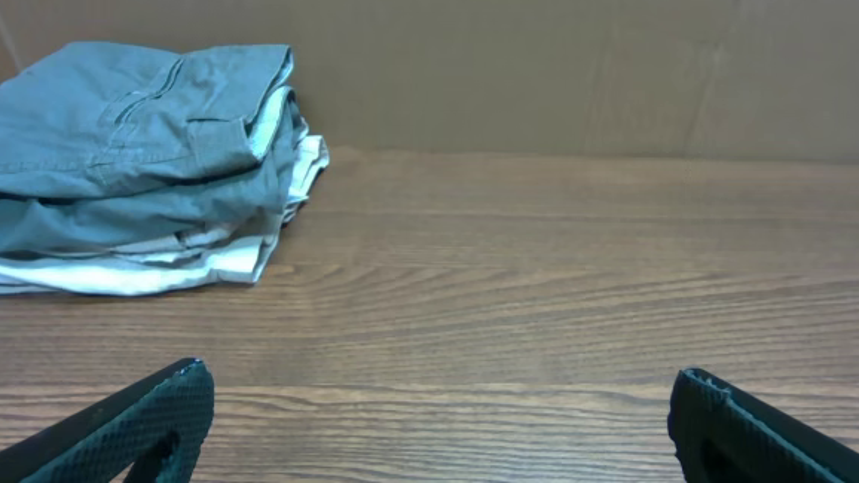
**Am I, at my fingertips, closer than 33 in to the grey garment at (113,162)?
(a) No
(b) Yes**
b

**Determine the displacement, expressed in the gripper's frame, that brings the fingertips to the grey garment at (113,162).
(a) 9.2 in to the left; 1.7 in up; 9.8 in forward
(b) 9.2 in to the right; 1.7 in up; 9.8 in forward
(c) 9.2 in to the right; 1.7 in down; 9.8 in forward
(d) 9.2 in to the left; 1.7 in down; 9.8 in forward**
d

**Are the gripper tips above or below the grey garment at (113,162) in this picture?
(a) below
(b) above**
a

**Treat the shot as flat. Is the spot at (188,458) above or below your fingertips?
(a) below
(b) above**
a

